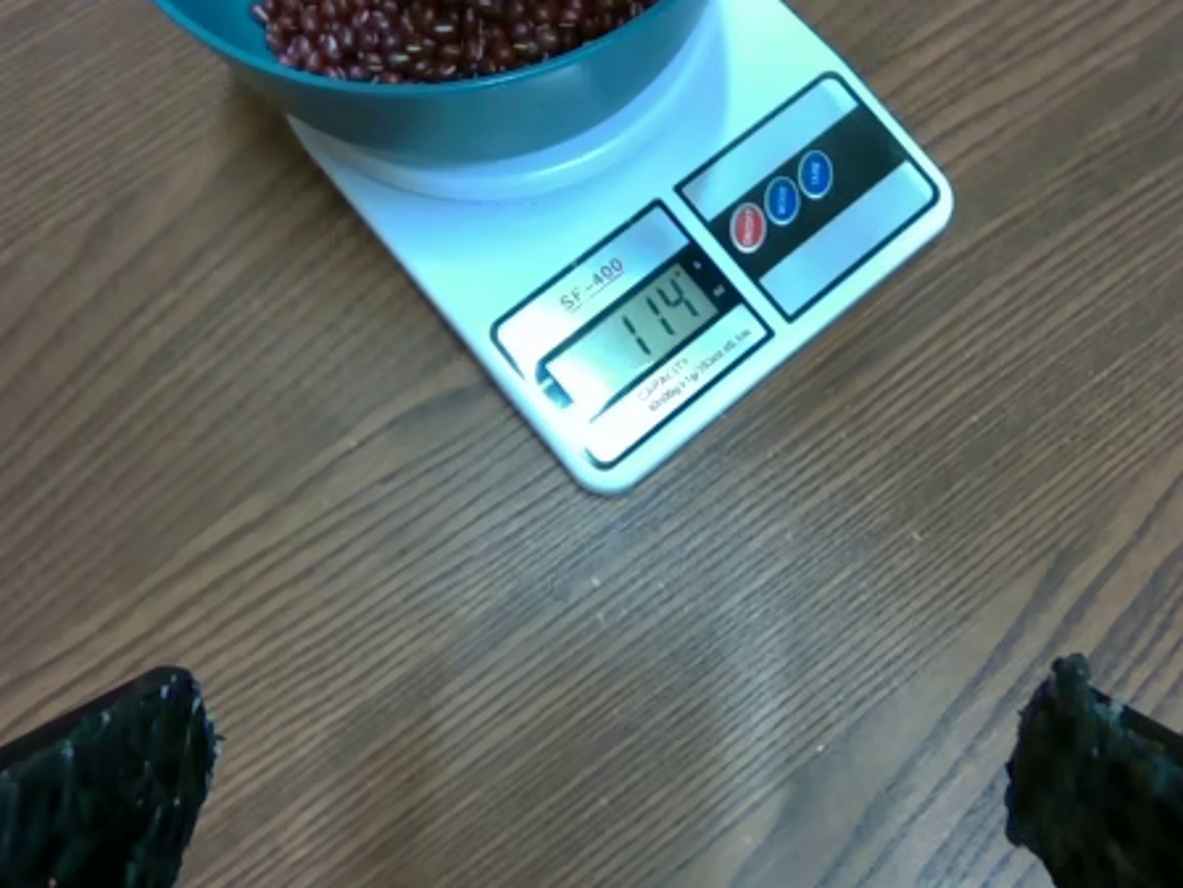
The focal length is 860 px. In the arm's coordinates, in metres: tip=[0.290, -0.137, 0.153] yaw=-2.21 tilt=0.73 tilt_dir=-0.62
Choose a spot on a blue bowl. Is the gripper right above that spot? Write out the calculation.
Blue bowl: pixel (486, 119)
Where the gripper would land: (633, 683)
Offset right in the image: about -0.034 m
Offset up in the image: about 0.128 m
Image right, in the arm's axes = (cos(yaw), sin(yaw)) = (cos(-2.21), sin(-2.21)) = (-0.597, -0.803)
Image up, in the arm's axes = (-sin(yaw), cos(yaw)) = (0.803, -0.597)
Move = offset right * image right + offset up * image up = -0.034 * (-0.597, -0.803) + 0.128 * (0.803, -0.597) = (0.123, -0.049) m
New position = tip + move = (0.290, -0.137) + (0.123, -0.049) = (0.413, -0.186) m
Length of the move = sqrt(0.123^2 + (-0.049)^2) = 0.132 m
Lined up (within 0.02 m)? 0.132 >= 0.02, so no
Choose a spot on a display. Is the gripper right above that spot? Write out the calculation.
Display: pixel (662, 312)
Where the gripper would land: (633, 683)
Offset right in the image: about 0.009 m
Offset up in the image: about 0.107 m
Image right, in the arm's axes = (cos(yaw), sin(yaw)) = (cos(-2.21), sin(-2.21)) = (-0.597, -0.803)
Image up, in the arm's axes = (-sin(yaw), cos(yaw)) = (0.803, -0.597)
Move = offset right * image right + offset up * image up = 0.009 * (-0.597, -0.803) + 0.107 * (0.803, -0.597) = (0.081, -0.071) m
New position = tip + move = (0.290, -0.137) + (0.081, -0.071) = (0.371, -0.208) m
Length of the move = sqrt(0.081^2 + (-0.071)^2) = 0.108 m
Lined up (within 0.02 m)? 0.108 >= 0.02, so no
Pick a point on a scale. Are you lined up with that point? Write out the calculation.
Scale: pixel (633, 259)
Where the gripper would land: (633, 683)
Offset right in the image: about -0.001 m
Offset up in the image: about 0.124 m
Image right, in the arm's axes = (cos(yaw), sin(yaw)) = (cos(-2.21), sin(-2.21)) = (-0.597, -0.803)
Image up, in the arm's axes = (-sin(yaw), cos(yaw)) = (0.803, -0.597)
Move = offset right * image right + offset up * image up = -0.001 * (-0.597, -0.803) + 0.124 * (0.803, -0.597) = (0.100, -0.073) m
New position = tip + move = (0.290, -0.137) + (0.100, -0.073) = (0.390, -0.210) m
Length of the move = sqrt(0.100^2 + (-0.073)^2) = 0.124 m
Lined up (within 0.02 m)? 0.124 >= 0.02, so no
